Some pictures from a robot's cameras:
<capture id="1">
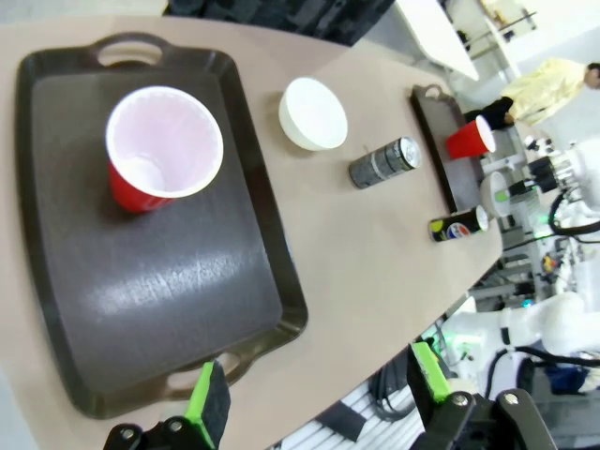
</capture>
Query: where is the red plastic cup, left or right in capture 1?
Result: left
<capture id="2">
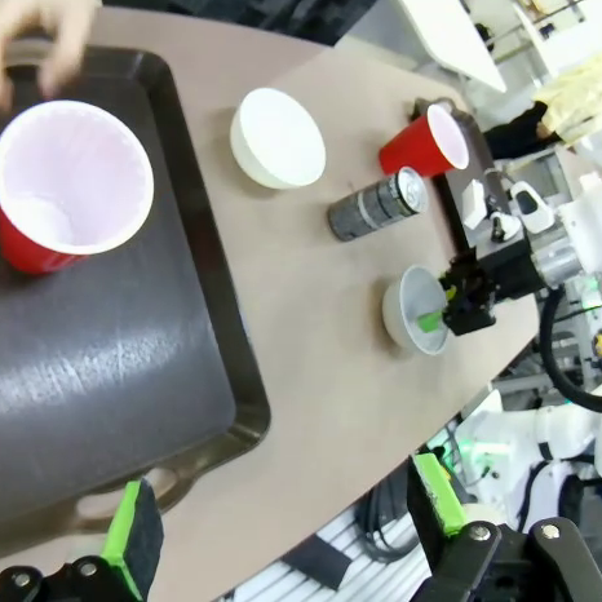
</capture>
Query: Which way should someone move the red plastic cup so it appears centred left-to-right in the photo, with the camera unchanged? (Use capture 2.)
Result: left
